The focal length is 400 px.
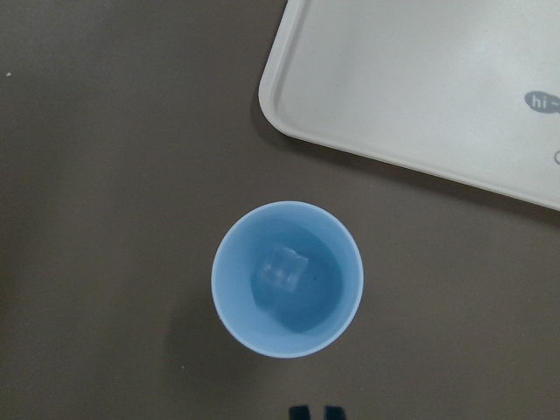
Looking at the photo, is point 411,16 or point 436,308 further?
point 411,16

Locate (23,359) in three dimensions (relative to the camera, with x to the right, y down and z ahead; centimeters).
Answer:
(-18.4, 10.7, 28.7)

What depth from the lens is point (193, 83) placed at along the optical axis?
31.9 centimetres

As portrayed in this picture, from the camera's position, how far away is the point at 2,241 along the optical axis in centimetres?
30.5

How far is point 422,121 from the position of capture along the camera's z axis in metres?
0.300

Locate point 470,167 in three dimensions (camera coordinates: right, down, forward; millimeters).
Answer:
(135, -30, 290)

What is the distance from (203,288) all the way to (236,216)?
5.6cm

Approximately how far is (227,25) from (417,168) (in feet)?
0.619

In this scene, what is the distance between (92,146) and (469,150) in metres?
0.284

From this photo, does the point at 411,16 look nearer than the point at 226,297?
No

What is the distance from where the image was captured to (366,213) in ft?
0.952

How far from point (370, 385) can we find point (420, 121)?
0.190 m

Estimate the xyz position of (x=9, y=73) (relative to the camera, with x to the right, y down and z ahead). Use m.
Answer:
(-0.224, -0.111, 0.332)

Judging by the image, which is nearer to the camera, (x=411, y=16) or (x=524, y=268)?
(x=524, y=268)

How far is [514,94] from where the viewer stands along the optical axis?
299 millimetres

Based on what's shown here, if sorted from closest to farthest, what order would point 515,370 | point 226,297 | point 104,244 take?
1. point 226,297
2. point 515,370
3. point 104,244

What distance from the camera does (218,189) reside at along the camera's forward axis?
0.989ft

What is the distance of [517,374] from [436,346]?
5.4cm

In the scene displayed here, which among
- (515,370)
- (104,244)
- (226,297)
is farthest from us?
(104,244)

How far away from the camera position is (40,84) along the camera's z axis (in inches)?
12.93

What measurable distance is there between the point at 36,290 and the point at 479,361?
12.38 inches

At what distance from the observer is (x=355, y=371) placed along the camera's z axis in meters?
0.270

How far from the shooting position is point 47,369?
0.284m
